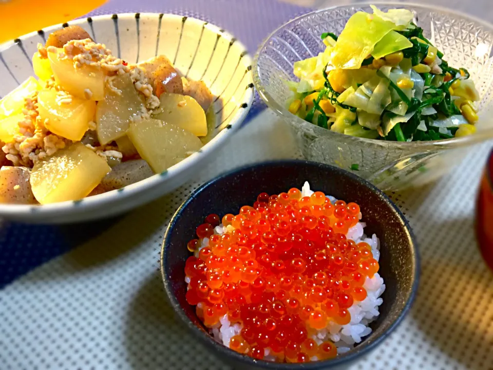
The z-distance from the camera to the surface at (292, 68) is 37.2cm.
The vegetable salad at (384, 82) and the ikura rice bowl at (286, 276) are 13.0cm apart.
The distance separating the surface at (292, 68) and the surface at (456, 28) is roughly 10.5cm.
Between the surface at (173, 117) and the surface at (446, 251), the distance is 16.3cm.
